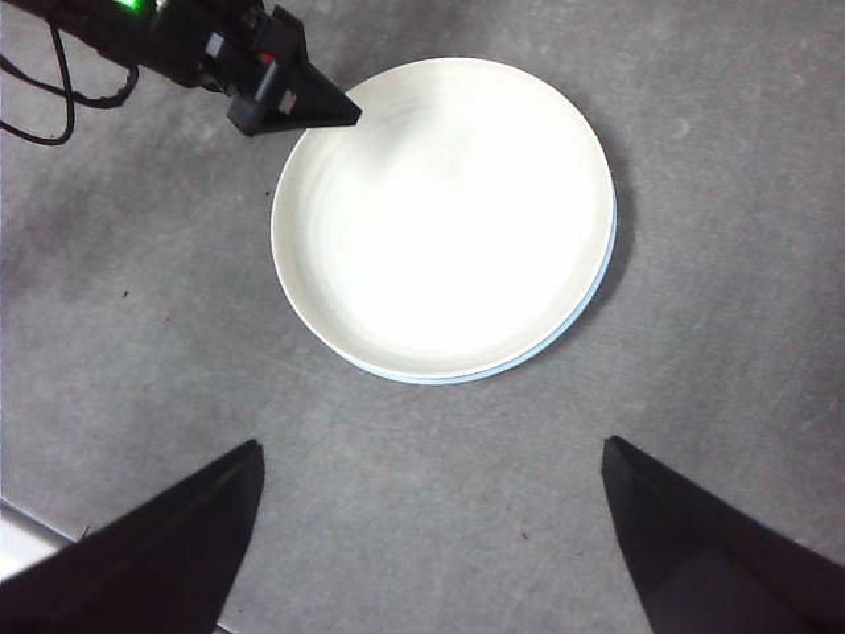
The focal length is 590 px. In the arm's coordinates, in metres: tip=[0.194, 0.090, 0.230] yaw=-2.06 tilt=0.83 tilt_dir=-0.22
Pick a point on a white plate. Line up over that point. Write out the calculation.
White plate: pixel (442, 213)
Going straight down, the gripper lands at: (544, 535)
Offset right in the image: about -0.048 m
Offset up in the image: about 0.191 m
Image right, in the arm's axes = (cos(yaw), sin(yaw)) = (cos(-2.06), sin(-2.06)) = (-0.470, -0.883)
Image up, in the arm's axes = (-sin(yaw), cos(yaw)) = (0.883, -0.470)
Move = offset right * image right + offset up * image up = -0.048 * (-0.470, -0.883) + 0.191 * (0.883, -0.470) = (0.191, -0.047) m
Goal = tip + move = (0.194, 0.090) + (0.191, -0.047) = (0.385, 0.043) m
Distance to move = sqrt(0.191^2 + (-0.047)^2) = 0.197 m
Lined up to begin with (within 0.02 m)? 0.197 >= 0.02, so no
